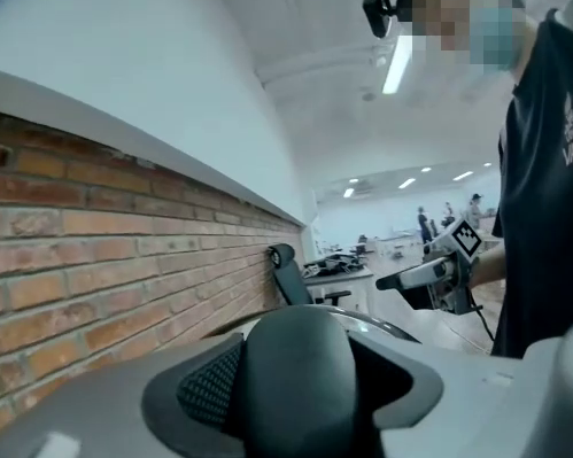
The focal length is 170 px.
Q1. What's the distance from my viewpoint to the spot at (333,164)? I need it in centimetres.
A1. The depth is 295.5 centimetres.

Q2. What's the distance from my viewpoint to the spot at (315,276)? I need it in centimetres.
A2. The depth is 170.6 centimetres.

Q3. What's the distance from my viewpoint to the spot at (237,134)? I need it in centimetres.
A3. The depth is 77.8 centimetres.

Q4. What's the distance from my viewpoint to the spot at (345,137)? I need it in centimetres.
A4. The depth is 285.9 centimetres.

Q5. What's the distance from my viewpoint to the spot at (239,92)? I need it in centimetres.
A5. The depth is 90.9 centimetres.

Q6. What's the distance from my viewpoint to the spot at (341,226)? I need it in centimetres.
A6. The depth is 564.8 centimetres.

